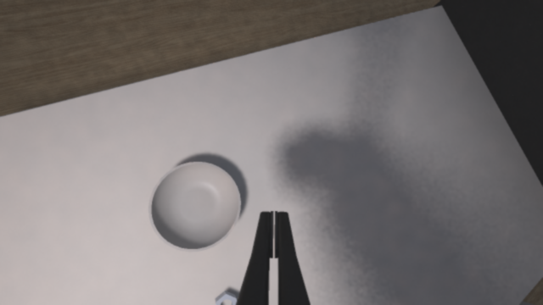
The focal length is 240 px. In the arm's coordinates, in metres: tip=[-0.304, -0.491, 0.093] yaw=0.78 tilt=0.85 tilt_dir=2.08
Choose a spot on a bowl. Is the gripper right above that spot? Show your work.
Bowl: pixel (194, 207)
Where the gripper would land if lowered straight down: (234, 211)
Error right in the picture ~ -0.051 m
Error up in the picture ~ 0.005 m
Picture right, in the arm's axes = (cos(yaw), sin(yaw)) = (cos(0.78), sin(0.78)) = (0.711, 0.703)
Picture up, in the arm's axes = (-sin(yaw), cos(yaw)) = (-0.703, 0.711)
Move = error right * picture right + error up * picture up = -0.051 * (0.711, 0.703) + 0.005 * (-0.703, 0.711) = (-0.040, -0.032) m
Target = tip + move = (-0.304, -0.491) + (-0.040, -0.032) = (-0.344, -0.523) m
Distance to move = sqrt((-0.040)**2 + (-0.032)**2) = 0.051 m
Lined up (within 0.02 m)? 0.051 >= 0.02, so no
